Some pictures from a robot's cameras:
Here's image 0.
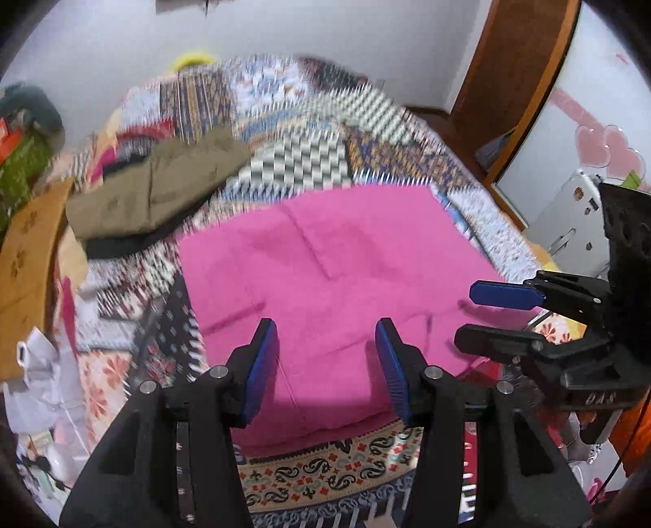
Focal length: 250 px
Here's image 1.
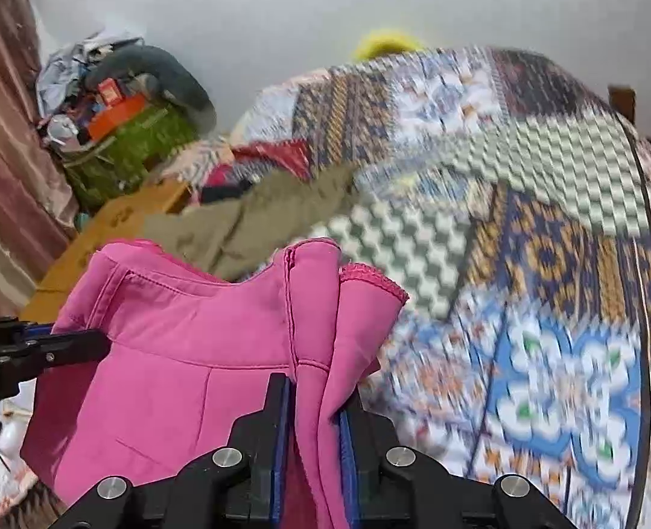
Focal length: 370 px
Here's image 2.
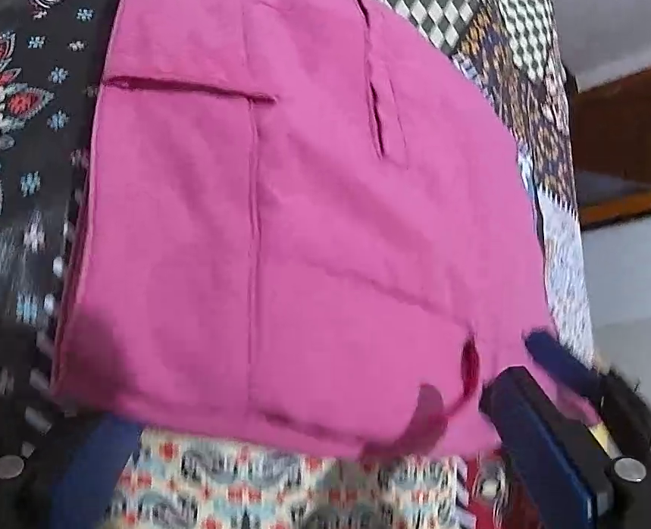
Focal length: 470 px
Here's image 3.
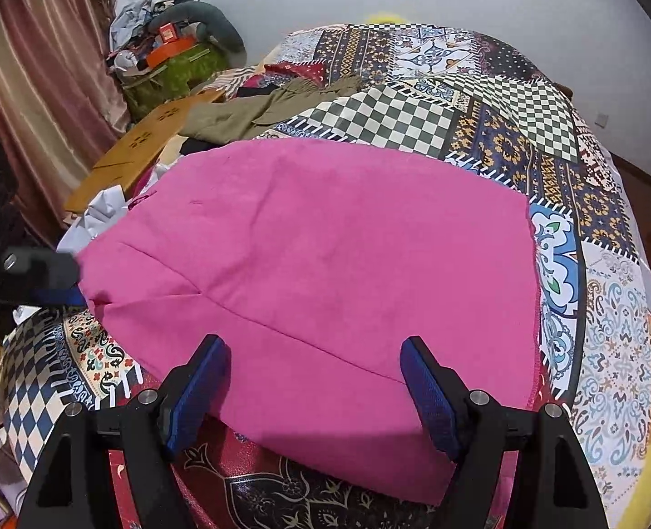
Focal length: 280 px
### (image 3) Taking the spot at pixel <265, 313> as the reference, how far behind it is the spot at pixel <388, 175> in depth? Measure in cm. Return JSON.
{"estimate_cm": 7.7}

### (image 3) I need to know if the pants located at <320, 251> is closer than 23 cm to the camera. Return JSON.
{"estimate": true}

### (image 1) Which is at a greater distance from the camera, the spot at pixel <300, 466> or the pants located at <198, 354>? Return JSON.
{"estimate": "pants located at <198, 354>"}

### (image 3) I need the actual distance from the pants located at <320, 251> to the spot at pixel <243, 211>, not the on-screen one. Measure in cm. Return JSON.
{"estimate_cm": 5.7}

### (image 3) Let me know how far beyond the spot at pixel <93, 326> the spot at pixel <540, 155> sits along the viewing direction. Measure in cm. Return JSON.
{"estimate_cm": 15.8}

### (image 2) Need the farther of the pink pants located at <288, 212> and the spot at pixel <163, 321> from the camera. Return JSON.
{"estimate": "pink pants located at <288, 212>"}

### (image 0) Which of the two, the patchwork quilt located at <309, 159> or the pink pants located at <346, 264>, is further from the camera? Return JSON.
{"estimate": "patchwork quilt"}

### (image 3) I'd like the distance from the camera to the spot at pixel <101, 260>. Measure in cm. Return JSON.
{"estimate_cm": 14.0}

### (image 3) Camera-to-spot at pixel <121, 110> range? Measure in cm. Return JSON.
{"estimate_cm": 124.6}

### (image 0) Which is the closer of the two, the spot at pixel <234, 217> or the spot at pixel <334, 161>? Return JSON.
{"estimate": "spot at pixel <234, 217>"}

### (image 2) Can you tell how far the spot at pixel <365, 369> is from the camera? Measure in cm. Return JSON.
{"estimate_cm": 13.8}

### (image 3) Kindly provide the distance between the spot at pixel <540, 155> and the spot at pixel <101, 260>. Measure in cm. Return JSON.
{"estimate_cm": 48.4}

